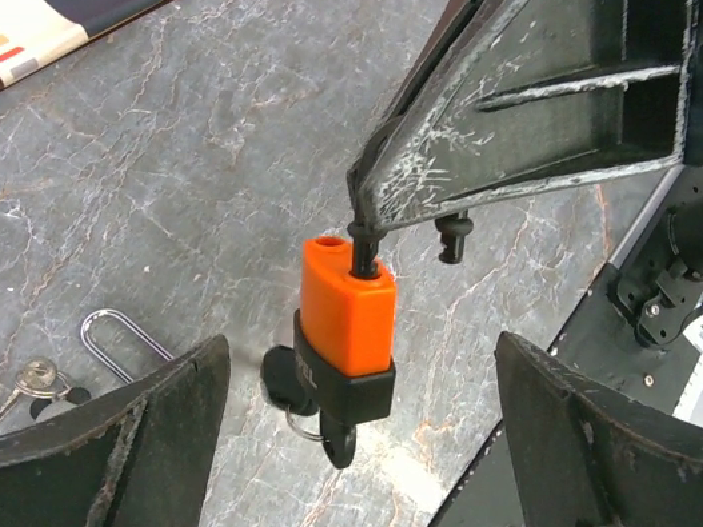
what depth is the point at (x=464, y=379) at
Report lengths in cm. About 33.4cm.
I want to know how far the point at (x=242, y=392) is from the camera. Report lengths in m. 0.284m or so.
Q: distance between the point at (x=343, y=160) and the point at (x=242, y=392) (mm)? Close to 159mm.
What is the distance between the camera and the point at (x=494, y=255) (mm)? Approximately 367mm.
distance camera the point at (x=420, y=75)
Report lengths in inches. Somewhere near 5.0in.
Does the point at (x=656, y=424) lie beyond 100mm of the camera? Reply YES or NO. NO.
